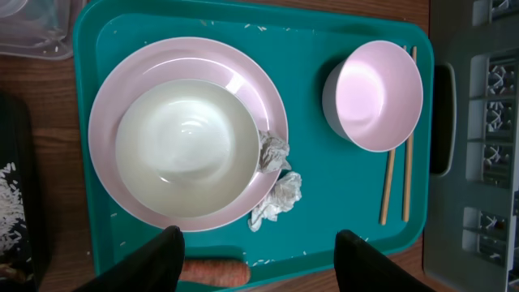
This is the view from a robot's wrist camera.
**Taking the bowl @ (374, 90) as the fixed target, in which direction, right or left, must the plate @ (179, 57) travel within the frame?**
right

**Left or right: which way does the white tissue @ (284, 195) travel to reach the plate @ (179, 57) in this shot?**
left

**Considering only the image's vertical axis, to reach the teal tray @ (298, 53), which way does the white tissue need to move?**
up

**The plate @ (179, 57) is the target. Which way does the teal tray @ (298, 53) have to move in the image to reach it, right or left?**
left

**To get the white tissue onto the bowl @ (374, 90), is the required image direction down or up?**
up

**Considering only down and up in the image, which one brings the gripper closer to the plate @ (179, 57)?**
up

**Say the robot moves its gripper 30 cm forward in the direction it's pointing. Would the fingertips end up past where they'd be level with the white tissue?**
Yes

